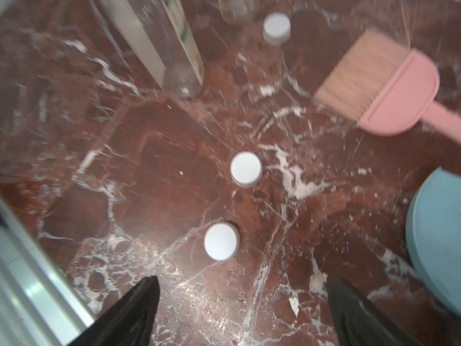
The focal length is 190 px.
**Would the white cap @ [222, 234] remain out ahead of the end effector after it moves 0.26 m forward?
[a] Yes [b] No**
[b]

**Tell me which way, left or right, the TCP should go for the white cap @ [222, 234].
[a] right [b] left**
[b]

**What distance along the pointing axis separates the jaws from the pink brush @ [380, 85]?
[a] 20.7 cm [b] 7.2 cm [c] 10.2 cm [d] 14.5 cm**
[a]

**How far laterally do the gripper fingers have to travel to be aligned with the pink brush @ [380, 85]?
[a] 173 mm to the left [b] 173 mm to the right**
[b]

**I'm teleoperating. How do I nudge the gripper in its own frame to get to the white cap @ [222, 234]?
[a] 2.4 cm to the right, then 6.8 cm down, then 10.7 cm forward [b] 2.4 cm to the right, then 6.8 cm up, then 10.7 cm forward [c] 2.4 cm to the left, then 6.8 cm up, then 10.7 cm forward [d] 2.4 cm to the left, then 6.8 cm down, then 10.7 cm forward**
[d]

